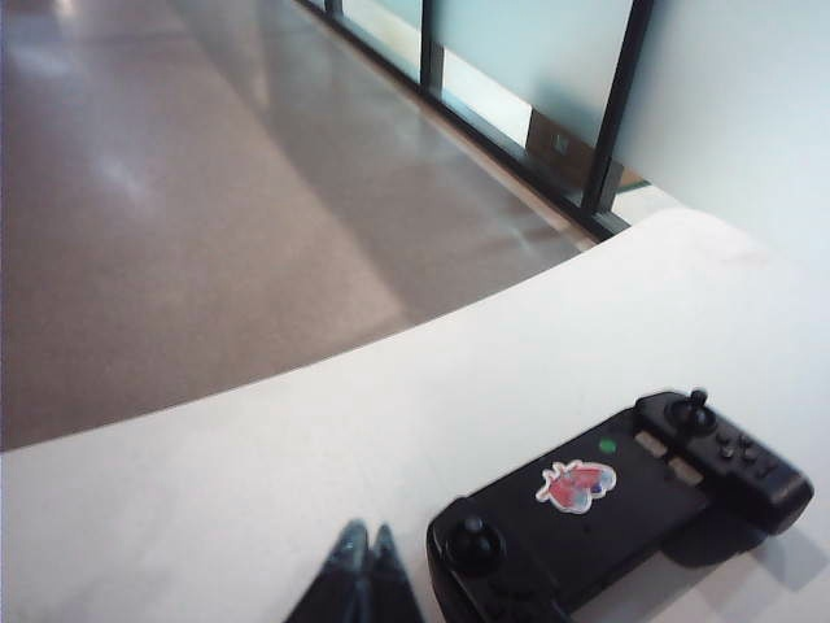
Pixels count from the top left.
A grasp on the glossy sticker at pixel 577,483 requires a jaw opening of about 3.6 centimeters.
